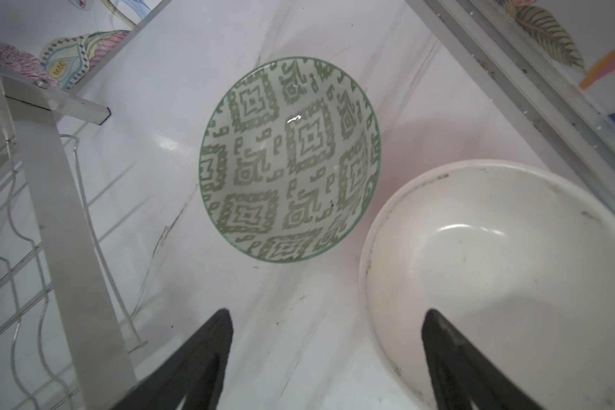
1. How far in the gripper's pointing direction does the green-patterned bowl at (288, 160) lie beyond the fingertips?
0.119 metres
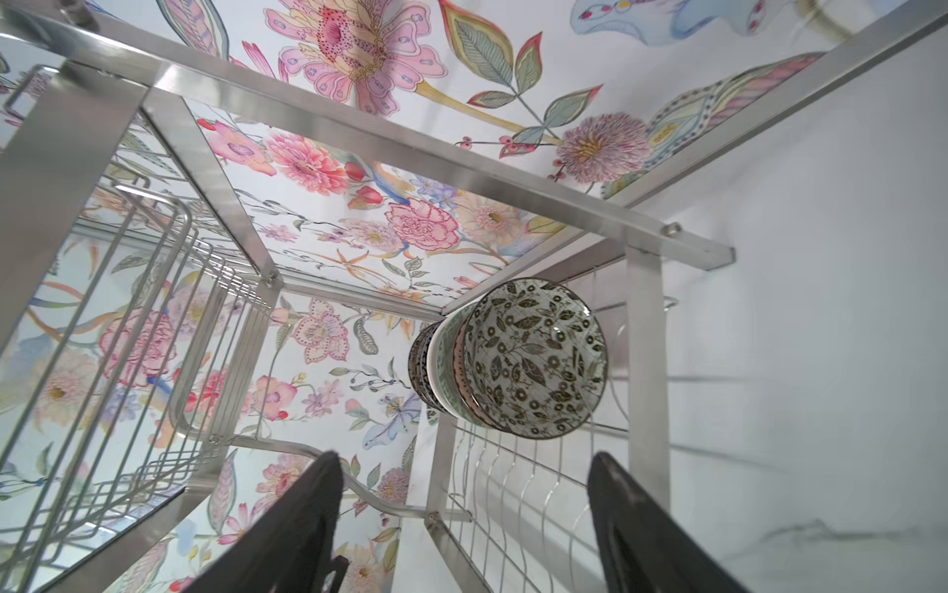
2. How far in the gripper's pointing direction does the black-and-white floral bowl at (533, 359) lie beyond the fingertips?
0.179 metres
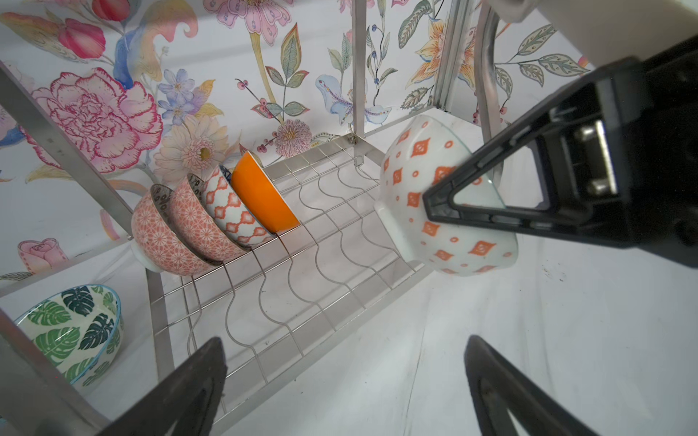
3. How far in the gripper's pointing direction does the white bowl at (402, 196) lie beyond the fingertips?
0.065 metres
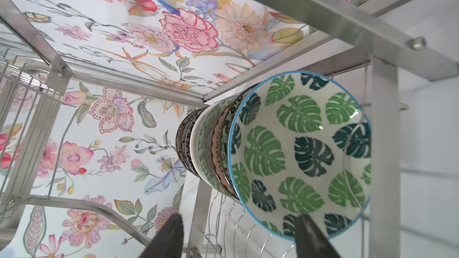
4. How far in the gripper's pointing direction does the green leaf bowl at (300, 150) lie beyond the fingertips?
0.114 metres
